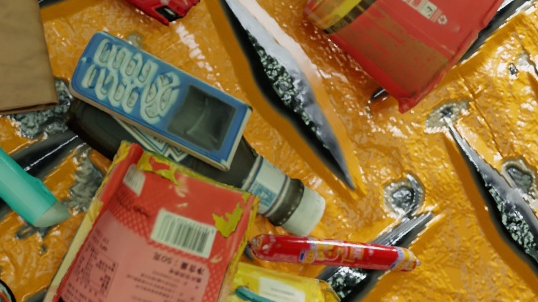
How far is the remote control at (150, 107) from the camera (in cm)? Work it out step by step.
Edge pixels: (79, 57), (241, 139)
Actual span across the view ≈ 12.4 cm
Apparent span = √((241 - 79)² + (139 - 57)²) = 182 px
Focal length ≈ 920 px
Distance = focal length × actual span / apparent span = 920 × 12.4 / 182 = 62.7 cm
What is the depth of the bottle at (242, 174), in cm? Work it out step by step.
Edge pixels: (70, 103), (324, 210)
Actual span across the view ≈ 19.9 cm
Apparent span = √((324 - 70)² + (210 - 103)²) = 276 px
Distance = focal length × actual span / apparent span = 920 × 19.9 / 276 = 66.3 cm
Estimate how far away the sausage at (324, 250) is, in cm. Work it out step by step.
Edge pixels: (248, 246), (418, 260)
Actual span across the view ≈ 12.4 cm
Apparent span = √((418 - 248)² + (260 - 246)²) = 171 px
Distance = focal length × actual span / apparent span = 920 × 12.4 / 171 = 66.7 cm
